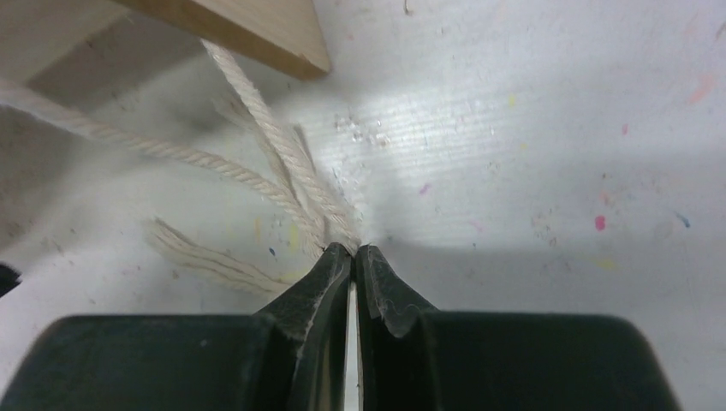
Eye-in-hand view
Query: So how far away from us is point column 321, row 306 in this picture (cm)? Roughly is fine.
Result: Looking through the camera, point column 321, row 306 is about 8 centimetres away.
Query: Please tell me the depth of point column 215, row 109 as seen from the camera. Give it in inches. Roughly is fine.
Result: Relative to the camera, point column 215, row 109 sits at a depth of 8 inches.
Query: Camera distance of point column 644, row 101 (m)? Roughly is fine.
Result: Measured from the camera, point column 644, row 101 is 0.13 metres away.
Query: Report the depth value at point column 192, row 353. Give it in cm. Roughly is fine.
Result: The range from the camera to point column 192, row 353 is 3 centimetres.
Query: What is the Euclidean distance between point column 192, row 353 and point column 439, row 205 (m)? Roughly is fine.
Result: The actual distance between point column 192, row 353 and point column 439, row 205 is close to 0.14 metres.
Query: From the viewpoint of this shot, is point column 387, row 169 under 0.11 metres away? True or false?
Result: false
